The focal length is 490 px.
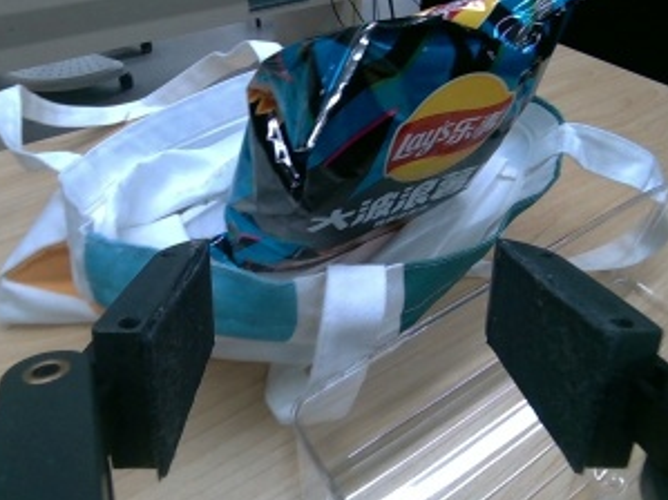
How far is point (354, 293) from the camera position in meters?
0.184

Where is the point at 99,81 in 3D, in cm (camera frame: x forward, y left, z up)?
(169.1, 85.1, 61.2)

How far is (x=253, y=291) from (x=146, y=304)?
4.55 inches

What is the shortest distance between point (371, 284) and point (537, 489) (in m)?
0.139

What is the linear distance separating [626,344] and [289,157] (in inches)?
6.18

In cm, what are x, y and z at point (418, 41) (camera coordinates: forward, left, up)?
(17.1, -2.9, 7.3)

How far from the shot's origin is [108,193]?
29.3cm

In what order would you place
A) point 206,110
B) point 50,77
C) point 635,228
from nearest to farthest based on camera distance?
point 635,228 → point 206,110 → point 50,77

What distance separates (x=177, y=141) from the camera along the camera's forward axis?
349 mm

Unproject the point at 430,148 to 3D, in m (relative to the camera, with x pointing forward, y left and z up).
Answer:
(0.208, -0.040, 0.043)

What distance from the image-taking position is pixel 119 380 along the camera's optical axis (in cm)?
6.7

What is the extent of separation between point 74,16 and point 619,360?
1.475 metres

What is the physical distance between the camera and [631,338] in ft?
0.227

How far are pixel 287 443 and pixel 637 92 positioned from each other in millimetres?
525

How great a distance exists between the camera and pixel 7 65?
3.890ft

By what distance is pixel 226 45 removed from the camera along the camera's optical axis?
205.5cm

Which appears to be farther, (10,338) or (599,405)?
(10,338)

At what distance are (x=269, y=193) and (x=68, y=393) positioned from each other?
0.592ft

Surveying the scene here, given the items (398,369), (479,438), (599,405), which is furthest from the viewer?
(398,369)

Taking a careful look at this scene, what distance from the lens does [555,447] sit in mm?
252

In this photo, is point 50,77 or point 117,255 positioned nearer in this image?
point 117,255

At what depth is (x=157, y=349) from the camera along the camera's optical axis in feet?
0.227

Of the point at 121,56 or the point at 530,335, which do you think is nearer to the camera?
the point at 530,335
